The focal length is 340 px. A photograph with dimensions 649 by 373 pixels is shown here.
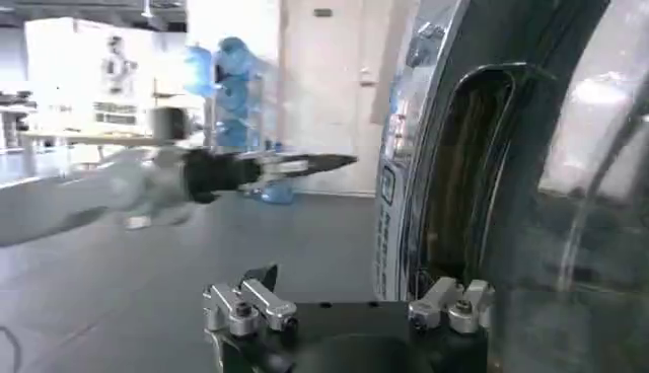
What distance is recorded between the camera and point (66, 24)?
2682 mm

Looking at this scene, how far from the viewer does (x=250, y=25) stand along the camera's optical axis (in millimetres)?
3083

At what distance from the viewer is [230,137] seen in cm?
287.1

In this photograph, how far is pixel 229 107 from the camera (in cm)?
284.3

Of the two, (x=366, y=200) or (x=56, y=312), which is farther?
(x=366, y=200)

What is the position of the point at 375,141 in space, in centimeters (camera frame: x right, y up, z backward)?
(45.3, 49.5, -322.0)

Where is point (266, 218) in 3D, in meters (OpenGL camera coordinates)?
(-0.405, -0.164, -2.195)

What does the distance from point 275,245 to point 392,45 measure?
3.422ft

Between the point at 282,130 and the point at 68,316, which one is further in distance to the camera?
the point at 282,130

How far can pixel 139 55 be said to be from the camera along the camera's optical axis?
3036mm

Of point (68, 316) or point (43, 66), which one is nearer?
point (68, 316)

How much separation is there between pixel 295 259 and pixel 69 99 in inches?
105.96

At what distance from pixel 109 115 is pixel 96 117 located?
94 millimetres

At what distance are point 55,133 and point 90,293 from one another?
245.3 cm

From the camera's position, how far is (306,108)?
321.0cm

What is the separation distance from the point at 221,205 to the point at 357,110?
1549 millimetres

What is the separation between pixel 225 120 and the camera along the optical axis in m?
2.87

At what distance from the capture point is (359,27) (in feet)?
10.17

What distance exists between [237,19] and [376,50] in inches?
51.70

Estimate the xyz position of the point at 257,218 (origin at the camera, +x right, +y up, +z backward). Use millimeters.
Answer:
(-463, -164, -2186)

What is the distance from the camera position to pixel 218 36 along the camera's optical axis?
10.144 feet
